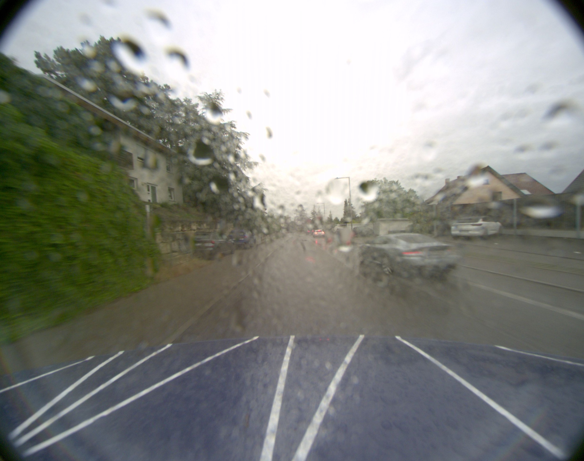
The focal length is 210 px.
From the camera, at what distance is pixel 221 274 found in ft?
25.7

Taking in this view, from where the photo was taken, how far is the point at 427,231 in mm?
18094

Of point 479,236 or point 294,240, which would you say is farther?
point 294,240

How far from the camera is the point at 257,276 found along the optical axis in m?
7.70

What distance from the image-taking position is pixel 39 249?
3.58m

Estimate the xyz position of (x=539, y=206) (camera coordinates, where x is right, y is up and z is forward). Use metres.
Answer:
(16.22, 1.73, 13.53)

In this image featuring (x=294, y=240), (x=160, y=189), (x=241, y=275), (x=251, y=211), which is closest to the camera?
(x=241, y=275)

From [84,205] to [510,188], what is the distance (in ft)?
134

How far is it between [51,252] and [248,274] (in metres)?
5.02

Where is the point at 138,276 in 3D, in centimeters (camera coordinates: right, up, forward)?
(-428, -121, 568)

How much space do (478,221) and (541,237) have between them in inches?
166

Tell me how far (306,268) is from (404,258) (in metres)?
4.17

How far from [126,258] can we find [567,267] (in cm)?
1376

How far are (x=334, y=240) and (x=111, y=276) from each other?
23.8 m

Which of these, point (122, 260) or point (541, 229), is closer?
point (122, 260)

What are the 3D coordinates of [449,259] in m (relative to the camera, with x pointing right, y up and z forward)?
(3.26, -0.56, 4.27)

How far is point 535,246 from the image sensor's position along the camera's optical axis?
10955mm

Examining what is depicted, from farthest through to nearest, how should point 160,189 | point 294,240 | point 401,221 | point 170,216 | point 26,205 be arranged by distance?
point 294,240 > point 401,221 > point 160,189 > point 170,216 > point 26,205

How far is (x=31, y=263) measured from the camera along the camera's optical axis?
11.4ft

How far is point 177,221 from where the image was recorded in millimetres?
12331

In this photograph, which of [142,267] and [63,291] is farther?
[142,267]

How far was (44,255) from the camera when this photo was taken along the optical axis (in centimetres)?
372

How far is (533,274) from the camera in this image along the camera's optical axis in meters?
5.97
